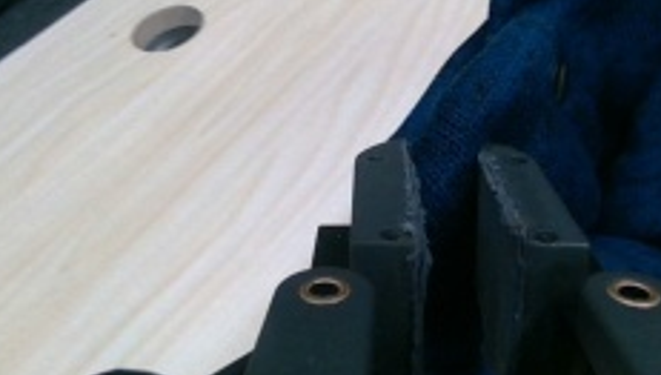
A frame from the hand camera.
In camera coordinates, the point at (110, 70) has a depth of 0.41 m.
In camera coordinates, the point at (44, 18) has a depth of 1.75 m.
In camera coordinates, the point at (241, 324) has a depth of 0.28 m.
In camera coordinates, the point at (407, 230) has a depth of 0.08 m.
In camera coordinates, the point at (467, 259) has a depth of 0.10 m.
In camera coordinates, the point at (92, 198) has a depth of 0.34 m.
